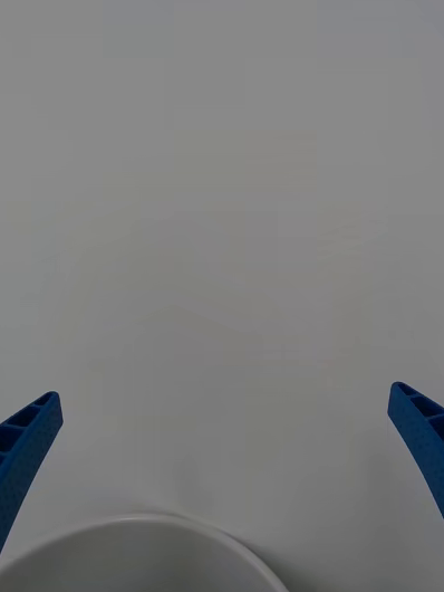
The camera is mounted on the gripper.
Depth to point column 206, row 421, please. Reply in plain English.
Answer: Depth: 255mm.
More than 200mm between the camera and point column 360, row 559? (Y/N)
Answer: Y
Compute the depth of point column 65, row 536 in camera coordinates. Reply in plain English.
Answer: The depth is 283mm.
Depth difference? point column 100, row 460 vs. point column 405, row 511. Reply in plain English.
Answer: Point column 100, row 460 is farther by 70mm.
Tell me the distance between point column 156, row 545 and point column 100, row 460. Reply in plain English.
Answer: Roughly 62mm.
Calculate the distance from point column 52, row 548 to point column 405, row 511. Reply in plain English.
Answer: Close to 215mm.
